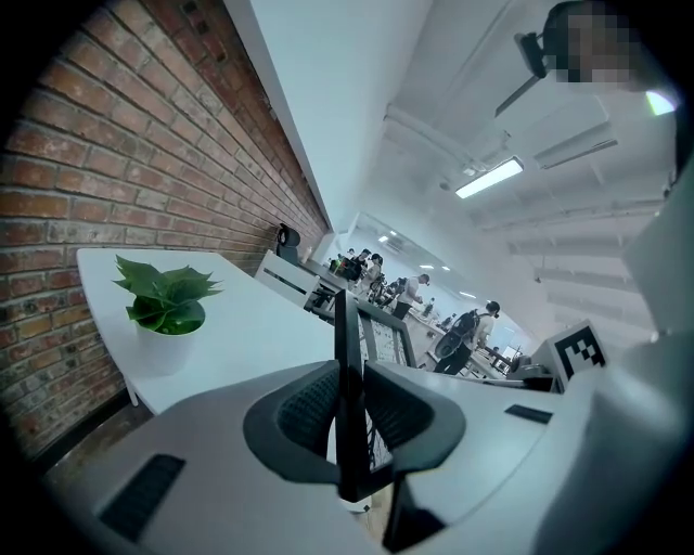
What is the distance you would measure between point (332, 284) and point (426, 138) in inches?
80.88

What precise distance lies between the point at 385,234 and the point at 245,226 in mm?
3555

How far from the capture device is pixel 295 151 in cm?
76.3

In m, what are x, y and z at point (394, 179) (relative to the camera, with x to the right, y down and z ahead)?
(0.893, -2.012, 2.945)

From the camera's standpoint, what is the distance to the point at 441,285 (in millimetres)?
4025

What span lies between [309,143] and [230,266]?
0.742m

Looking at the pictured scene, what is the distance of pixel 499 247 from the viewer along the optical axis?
3.132m

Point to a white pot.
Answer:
[163, 315]

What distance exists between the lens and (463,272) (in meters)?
3.328

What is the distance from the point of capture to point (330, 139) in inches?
33.99

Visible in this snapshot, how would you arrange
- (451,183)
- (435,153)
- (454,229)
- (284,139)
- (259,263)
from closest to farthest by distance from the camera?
1. (284,139)
2. (259,263)
3. (435,153)
4. (451,183)
5. (454,229)

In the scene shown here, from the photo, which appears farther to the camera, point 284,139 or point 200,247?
point 284,139

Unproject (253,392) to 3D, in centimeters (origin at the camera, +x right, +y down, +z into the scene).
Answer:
(-4.5, 5.3, 6.1)

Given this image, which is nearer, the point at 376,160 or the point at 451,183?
the point at 451,183

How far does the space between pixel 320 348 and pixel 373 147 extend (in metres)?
2.587

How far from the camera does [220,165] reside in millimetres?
464

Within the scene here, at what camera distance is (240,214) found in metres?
0.742

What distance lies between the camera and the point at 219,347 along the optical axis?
26.9 centimetres
